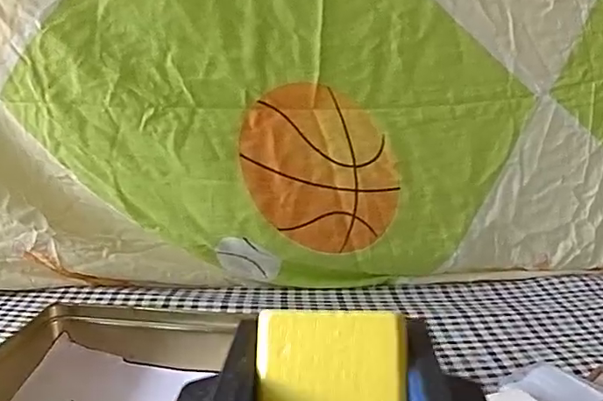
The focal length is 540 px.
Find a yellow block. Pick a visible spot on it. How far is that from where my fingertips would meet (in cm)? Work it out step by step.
Where the fingertips would meet: at (329, 339), depth ≈ 13.1 cm
Yellow block: at (328, 369), depth ≈ 10.0 cm
Forward = object depth - fingertip depth = 10.0 - 13.1 = -3.1 cm
Right of the fingertips ≈ 0.0 cm
Down from the fingertips ≈ -0.2 cm
Total distance = sqrt(forward^2 + right^2 + down^2) = sqrt((-3.1)^2 + 0.0^2 + (-0.2)^2) = 3.1 cm
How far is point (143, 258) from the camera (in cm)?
50.5
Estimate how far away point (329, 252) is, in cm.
51.5
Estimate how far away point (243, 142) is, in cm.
47.7
